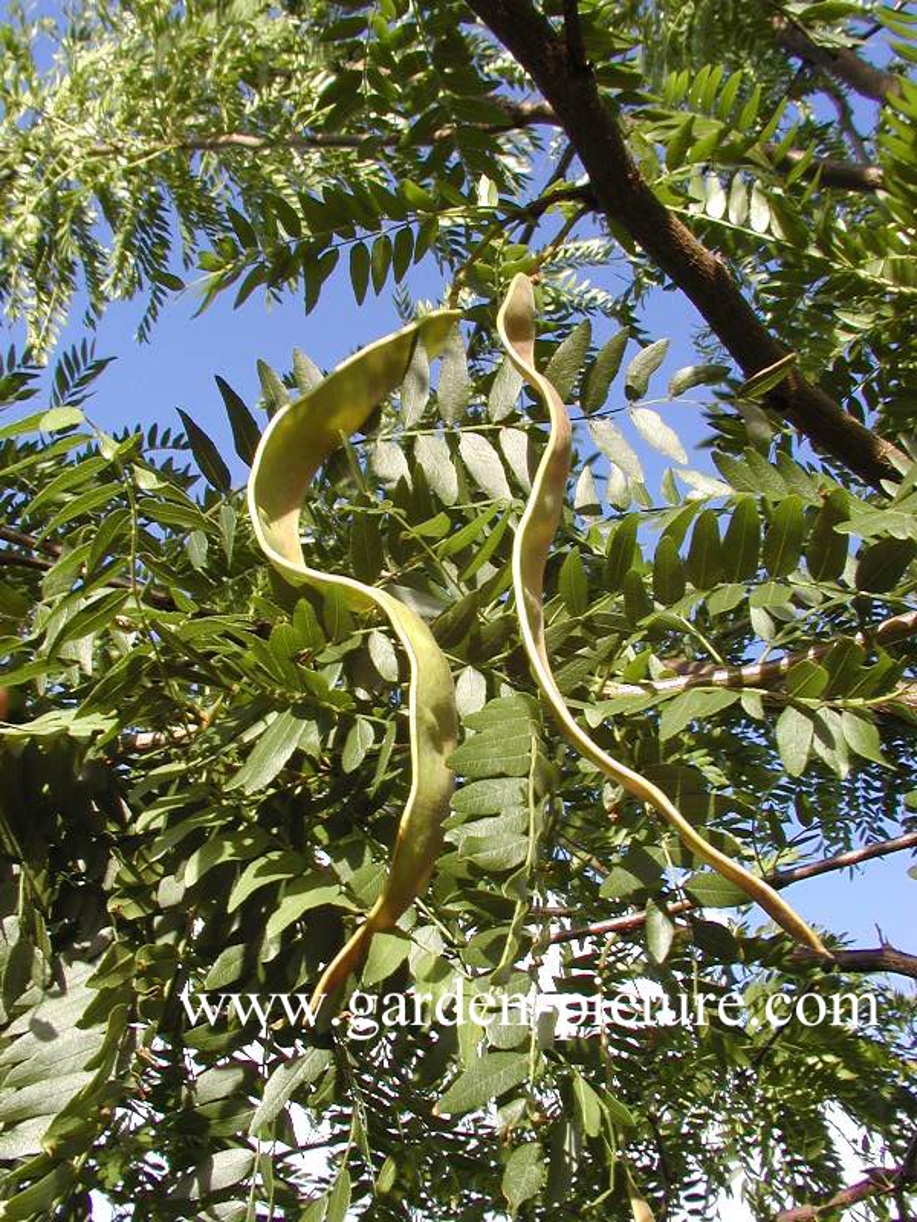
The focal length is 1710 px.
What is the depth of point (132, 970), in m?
0.491
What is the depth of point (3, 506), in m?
0.586
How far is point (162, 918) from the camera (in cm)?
50.8
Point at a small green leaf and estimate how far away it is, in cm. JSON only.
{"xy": [453, 378], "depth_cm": 54.1}
